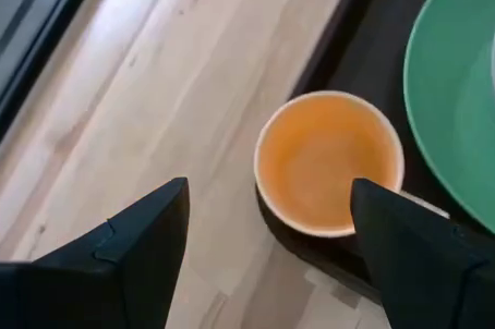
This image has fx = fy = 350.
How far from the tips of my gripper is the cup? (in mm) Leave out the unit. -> 151
